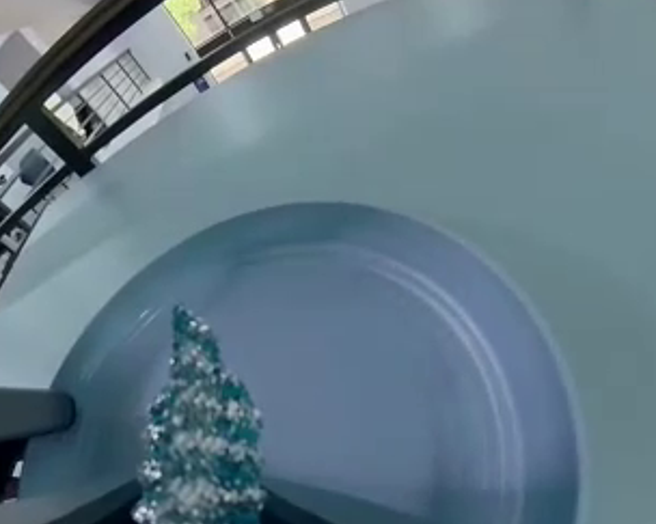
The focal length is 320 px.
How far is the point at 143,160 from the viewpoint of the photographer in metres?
0.478

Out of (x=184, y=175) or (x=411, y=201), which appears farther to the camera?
(x=184, y=175)

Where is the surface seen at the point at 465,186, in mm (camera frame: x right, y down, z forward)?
(84, -45, 208)

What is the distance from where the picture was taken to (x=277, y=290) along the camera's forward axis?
0.573 feet

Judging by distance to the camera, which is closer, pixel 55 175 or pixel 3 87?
pixel 55 175

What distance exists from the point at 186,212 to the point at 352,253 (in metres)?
0.203

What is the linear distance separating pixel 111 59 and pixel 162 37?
0.966 metres

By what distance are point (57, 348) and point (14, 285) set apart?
31.0 centimetres

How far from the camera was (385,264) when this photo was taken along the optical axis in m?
0.168

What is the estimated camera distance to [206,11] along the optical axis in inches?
184.98

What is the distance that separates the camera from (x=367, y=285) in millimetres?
168

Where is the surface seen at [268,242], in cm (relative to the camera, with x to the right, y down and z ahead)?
(-3.4, -1.2, 19.2)

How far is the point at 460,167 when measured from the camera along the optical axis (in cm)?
22.2

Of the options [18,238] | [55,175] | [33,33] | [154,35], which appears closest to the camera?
[55,175]

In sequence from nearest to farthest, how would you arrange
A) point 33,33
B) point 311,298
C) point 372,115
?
point 311,298 → point 372,115 → point 33,33

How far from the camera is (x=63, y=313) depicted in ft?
0.870

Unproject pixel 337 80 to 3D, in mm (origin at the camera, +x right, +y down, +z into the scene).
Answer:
(22, -214, 388)

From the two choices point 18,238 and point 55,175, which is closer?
point 55,175

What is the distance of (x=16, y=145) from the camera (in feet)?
6.683

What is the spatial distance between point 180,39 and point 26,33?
98.30 inches

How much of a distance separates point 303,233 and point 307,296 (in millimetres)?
38

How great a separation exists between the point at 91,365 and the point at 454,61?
422 mm

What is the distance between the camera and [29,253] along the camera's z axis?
1.445 ft
